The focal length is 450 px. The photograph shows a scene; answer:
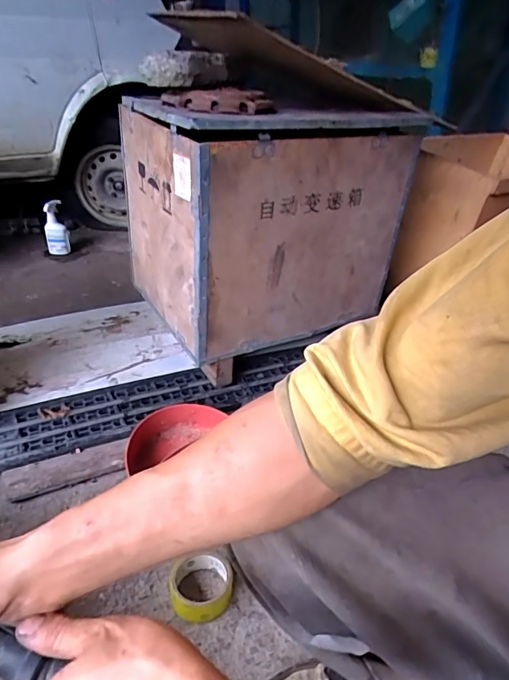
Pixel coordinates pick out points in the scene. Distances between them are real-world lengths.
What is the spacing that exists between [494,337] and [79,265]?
6.371 ft

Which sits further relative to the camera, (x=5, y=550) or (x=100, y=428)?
(x=100, y=428)

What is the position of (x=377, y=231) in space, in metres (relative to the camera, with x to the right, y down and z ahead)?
(0.304, -0.269, 1.113)

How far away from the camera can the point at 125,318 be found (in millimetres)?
1434

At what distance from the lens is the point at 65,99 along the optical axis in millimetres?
1714

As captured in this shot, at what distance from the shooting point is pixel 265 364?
124.3 cm

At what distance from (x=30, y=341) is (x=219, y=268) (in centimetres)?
71.3

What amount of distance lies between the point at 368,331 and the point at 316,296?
82.9cm

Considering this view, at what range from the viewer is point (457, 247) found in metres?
0.287

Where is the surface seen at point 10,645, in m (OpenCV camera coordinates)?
(-0.152, 0.190, 0.280)

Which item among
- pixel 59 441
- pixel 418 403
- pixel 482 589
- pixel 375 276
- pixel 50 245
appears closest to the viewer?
pixel 418 403

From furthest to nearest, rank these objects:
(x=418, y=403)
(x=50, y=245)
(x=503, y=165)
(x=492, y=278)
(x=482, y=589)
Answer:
(x=50, y=245) → (x=503, y=165) → (x=482, y=589) → (x=418, y=403) → (x=492, y=278)

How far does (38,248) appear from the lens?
208.3 cm

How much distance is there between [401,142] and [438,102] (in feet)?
4.891

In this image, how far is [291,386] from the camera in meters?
0.311

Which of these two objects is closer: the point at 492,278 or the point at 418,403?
the point at 492,278

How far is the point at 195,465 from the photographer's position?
0.298 meters

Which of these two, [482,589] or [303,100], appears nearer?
[482,589]

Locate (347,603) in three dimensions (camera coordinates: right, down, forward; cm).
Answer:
(6.6, 18.8, 32.2)

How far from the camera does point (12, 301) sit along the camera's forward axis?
158.5 centimetres

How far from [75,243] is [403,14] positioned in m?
1.842

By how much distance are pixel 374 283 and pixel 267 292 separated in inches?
13.23

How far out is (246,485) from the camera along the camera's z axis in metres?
0.291
